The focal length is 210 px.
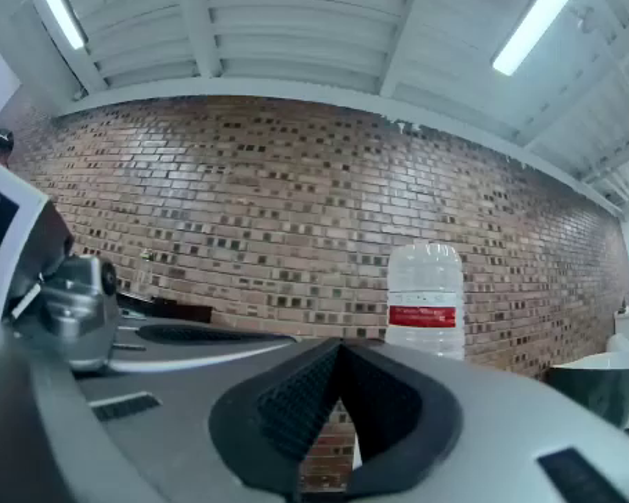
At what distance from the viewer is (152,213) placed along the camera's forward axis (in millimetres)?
1025

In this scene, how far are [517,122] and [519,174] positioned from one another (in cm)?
67.5

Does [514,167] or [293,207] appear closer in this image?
[293,207]

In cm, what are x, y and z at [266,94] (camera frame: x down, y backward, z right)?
(-112.7, -127.5, -38.0)

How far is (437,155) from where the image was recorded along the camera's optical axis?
1220 millimetres

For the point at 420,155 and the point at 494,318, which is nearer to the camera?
the point at 494,318

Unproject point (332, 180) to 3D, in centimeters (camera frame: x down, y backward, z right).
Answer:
(-39.8, -111.7, 9.6)

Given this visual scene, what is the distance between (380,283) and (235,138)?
120.0cm

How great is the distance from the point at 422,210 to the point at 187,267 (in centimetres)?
130.5

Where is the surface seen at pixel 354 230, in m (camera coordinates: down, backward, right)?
(-0.110, -1.052, 0.206)

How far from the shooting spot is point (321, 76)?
1.39 m

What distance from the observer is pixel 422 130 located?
1.27 meters

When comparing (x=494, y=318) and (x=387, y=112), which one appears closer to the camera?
(x=494, y=318)

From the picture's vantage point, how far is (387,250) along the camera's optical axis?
1.03m

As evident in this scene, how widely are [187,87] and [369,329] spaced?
2.15m

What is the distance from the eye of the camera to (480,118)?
1.40 meters

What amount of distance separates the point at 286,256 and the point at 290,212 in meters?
0.23

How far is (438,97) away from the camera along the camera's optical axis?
1.38 m

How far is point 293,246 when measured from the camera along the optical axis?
1.02 meters

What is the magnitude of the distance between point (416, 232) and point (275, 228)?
29.98 inches

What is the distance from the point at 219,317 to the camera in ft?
3.03
